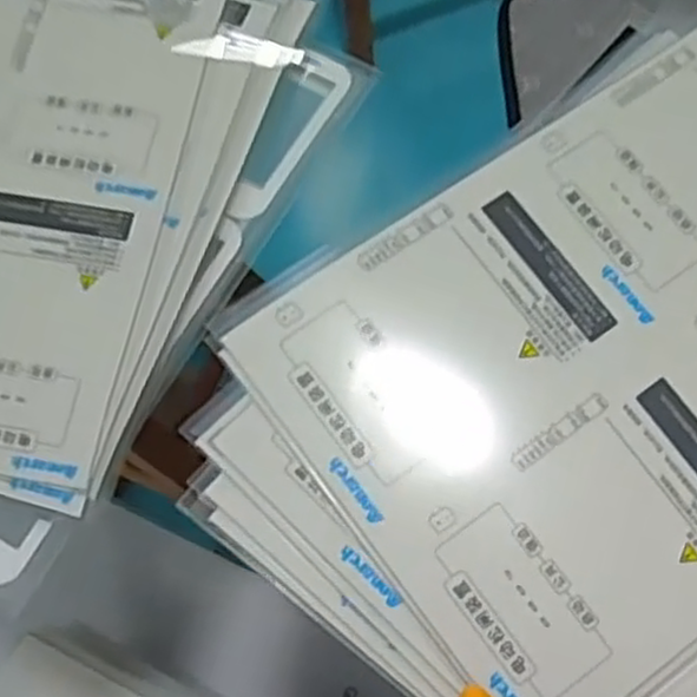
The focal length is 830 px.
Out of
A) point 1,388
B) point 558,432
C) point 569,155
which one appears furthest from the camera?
point 1,388

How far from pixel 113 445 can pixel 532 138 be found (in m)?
0.311

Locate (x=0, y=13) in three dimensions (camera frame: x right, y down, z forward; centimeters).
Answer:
(-23.3, -22.4, 64.0)

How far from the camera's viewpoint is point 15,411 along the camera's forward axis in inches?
21.09

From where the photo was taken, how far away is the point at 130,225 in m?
0.570

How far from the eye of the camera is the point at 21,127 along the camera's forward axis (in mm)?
605

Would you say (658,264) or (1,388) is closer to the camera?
(658,264)

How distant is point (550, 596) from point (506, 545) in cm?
3.4

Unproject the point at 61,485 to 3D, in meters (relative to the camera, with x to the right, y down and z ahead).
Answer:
(-0.168, 0.085, 0.518)

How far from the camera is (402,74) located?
1.395 meters

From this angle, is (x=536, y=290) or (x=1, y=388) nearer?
(x=536, y=290)

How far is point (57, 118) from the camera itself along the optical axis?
0.604m

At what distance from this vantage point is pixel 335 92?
601 millimetres

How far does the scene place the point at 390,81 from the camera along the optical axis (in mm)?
1389

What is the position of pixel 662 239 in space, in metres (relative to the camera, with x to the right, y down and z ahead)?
(0.181, -0.061, 0.465)

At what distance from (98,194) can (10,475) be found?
0.189 meters

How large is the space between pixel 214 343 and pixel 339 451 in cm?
8.9

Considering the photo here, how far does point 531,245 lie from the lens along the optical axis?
466mm

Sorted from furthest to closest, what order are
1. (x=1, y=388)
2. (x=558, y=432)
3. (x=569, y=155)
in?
(x=1, y=388), (x=569, y=155), (x=558, y=432)

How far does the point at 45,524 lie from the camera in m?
0.522

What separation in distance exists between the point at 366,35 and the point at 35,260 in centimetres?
87.8

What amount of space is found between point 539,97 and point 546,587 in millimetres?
489

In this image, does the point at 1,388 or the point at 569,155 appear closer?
the point at 569,155
